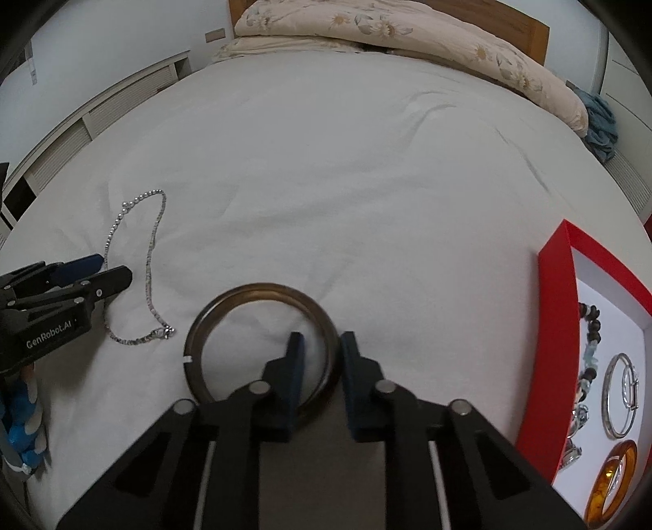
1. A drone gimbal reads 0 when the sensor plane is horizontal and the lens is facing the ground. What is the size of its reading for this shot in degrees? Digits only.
35
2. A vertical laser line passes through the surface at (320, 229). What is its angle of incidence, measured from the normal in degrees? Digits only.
0
